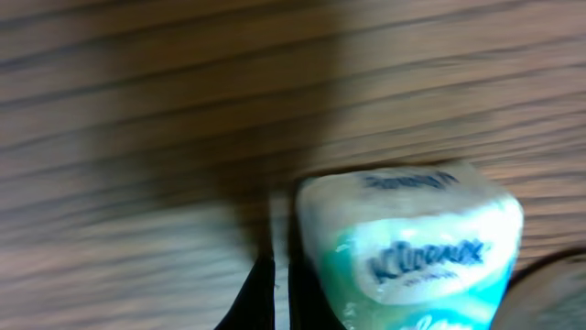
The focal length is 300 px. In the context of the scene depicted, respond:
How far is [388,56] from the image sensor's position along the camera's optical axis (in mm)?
74

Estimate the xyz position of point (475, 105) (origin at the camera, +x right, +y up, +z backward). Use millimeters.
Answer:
(53, 16, -84)

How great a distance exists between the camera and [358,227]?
73 mm

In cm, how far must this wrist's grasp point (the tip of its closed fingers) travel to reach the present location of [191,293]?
3.5

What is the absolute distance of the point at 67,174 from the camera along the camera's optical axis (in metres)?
0.075

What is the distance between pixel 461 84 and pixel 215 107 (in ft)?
0.217

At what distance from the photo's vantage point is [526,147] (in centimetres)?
9.4

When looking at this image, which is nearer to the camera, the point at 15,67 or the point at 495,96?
the point at 15,67

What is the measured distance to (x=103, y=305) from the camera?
96 mm

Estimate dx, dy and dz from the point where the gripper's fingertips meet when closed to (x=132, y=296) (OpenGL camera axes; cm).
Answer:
(-5.1, -0.9, -0.1)

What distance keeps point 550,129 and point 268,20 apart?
0.304 feet

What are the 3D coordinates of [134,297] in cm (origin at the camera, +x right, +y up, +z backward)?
(-5.1, -4.4, -9.6)

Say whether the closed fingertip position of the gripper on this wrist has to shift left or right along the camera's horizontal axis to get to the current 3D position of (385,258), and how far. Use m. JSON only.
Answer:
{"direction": "right", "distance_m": 0.024}

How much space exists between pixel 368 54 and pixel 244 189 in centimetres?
4.9

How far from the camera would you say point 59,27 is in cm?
6.1

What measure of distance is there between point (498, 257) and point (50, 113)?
118mm

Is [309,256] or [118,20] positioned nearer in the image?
[118,20]

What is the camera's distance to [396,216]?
0.243ft

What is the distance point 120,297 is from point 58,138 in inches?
2.18

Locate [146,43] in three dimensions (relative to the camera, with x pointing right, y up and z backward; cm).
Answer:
(-3.2, 2.6, -6.5)

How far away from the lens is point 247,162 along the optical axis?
81mm

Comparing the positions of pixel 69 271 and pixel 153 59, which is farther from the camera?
pixel 69 271

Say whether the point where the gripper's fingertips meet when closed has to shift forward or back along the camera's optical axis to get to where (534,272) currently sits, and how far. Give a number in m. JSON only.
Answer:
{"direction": "forward", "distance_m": 0.027}

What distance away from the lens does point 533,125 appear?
0.296 ft

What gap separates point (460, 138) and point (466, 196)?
0.019 metres
